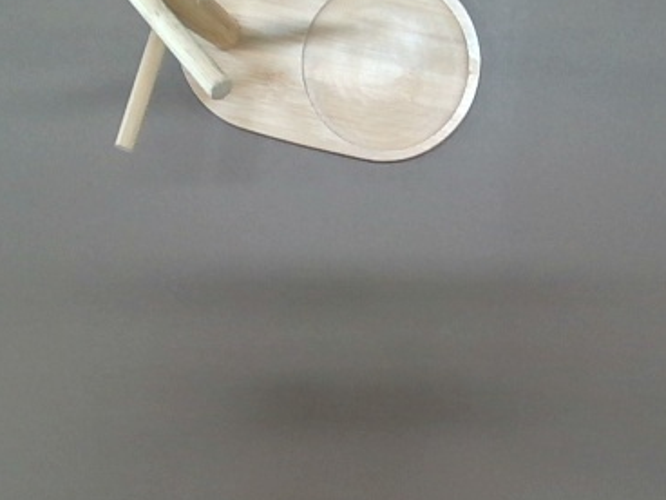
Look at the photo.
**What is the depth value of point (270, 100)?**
approx. 52.5cm

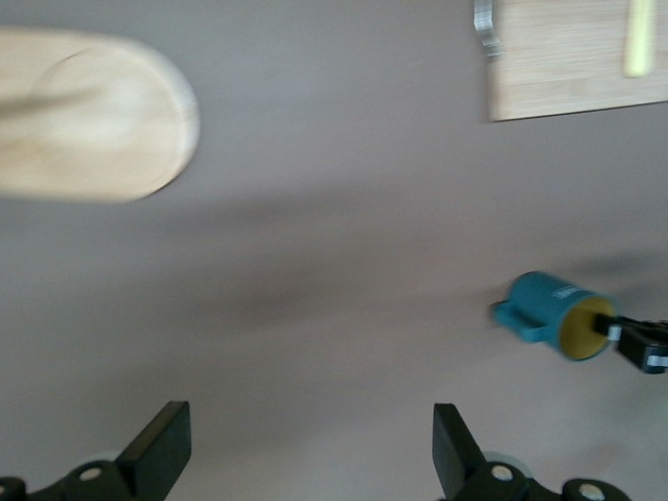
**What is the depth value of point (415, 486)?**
approx. 56.3cm

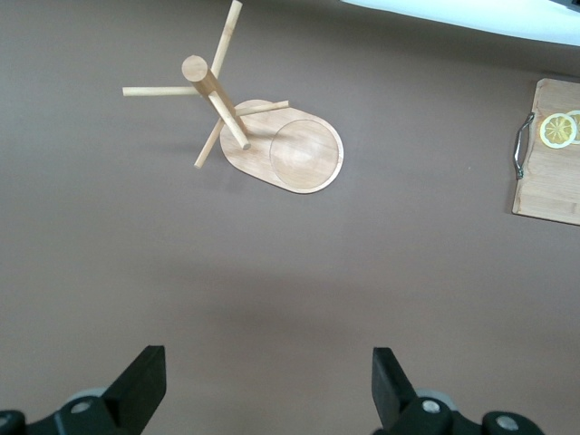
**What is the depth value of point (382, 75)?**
approx. 60.8cm

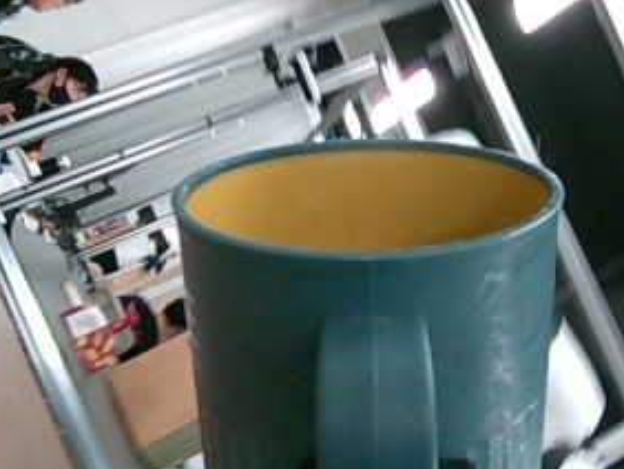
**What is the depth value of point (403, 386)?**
approx. 13.0cm

